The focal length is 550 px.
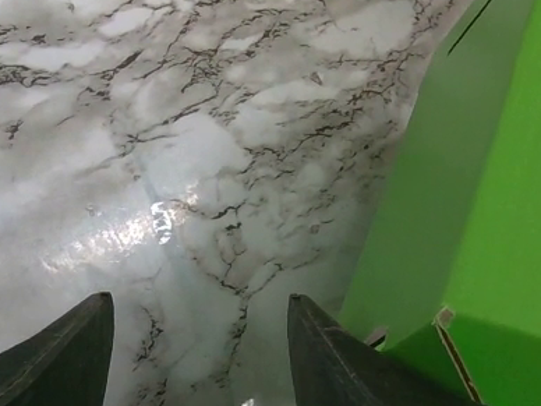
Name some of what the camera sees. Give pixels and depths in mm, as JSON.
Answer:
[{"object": "box", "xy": [512, 177], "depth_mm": 109}]

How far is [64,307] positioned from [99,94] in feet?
0.255

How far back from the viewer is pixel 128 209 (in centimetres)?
19.0

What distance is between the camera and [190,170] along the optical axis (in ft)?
0.676

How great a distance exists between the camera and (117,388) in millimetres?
171

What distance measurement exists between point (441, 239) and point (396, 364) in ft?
0.101

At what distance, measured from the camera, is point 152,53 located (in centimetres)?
21.2

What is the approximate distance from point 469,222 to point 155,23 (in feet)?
0.515

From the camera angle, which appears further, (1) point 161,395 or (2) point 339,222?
(2) point 339,222

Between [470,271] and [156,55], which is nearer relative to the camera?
[470,271]

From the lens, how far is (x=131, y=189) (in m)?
0.192

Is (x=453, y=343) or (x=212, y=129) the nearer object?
(x=453, y=343)

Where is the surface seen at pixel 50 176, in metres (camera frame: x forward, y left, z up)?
(0.179, 0.074, 0.009)

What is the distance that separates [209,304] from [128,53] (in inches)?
3.90

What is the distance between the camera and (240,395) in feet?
0.629

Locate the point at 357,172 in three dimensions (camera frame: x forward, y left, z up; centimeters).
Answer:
(24.8, -3.8, 1.3)

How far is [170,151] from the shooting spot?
20.4cm

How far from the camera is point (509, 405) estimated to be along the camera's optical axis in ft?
0.325
